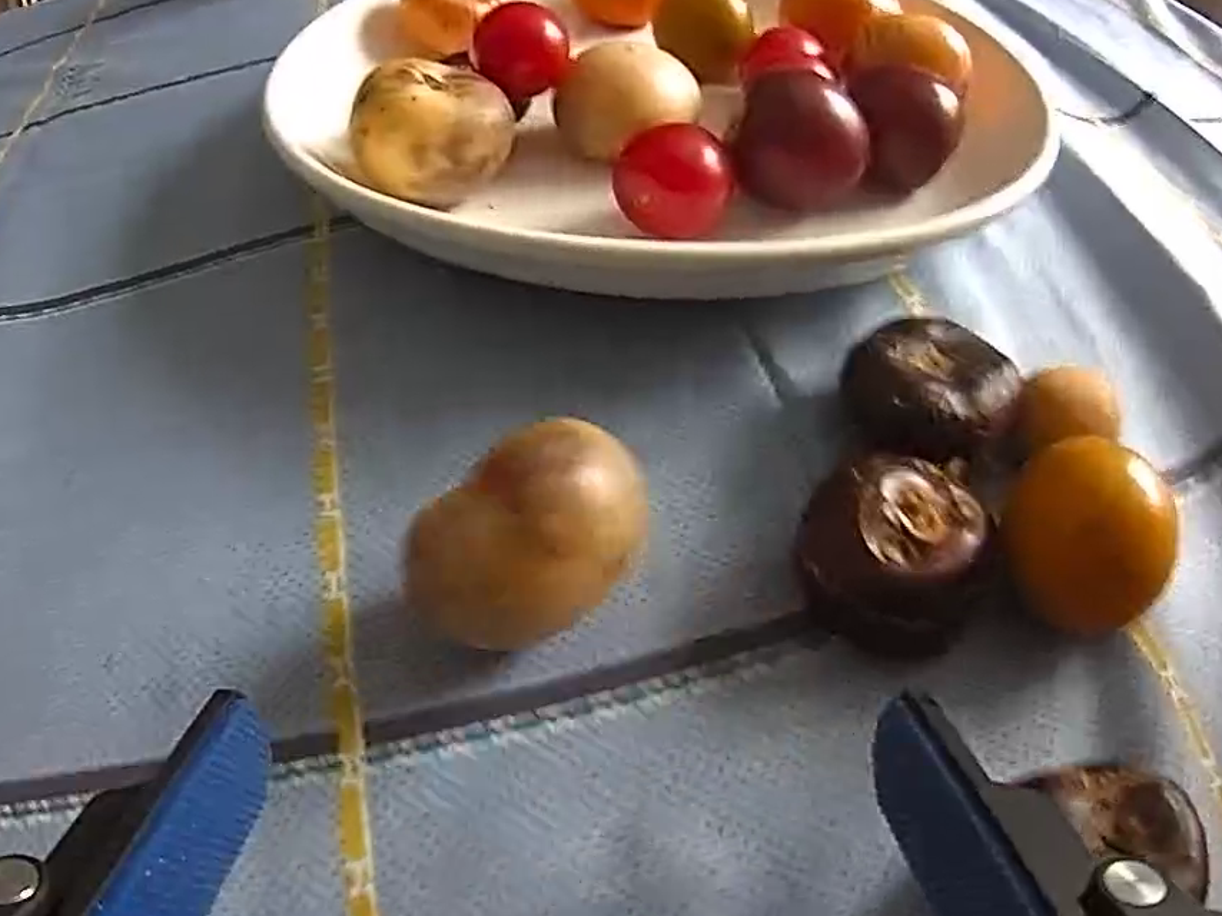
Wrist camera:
### Copying the photo's arrangement of the tan fruit @ column 531, row 533 and the orange fruit @ column 1089, row 533 onto a shelf, which side would the tan fruit @ column 531, row 533 occupy, right or left?
left

### If the tan fruit @ column 531, row 533 were spun around to face directly away from the orange fruit @ column 1089, row 533, which side of the picture would it be facing, right or left?
left

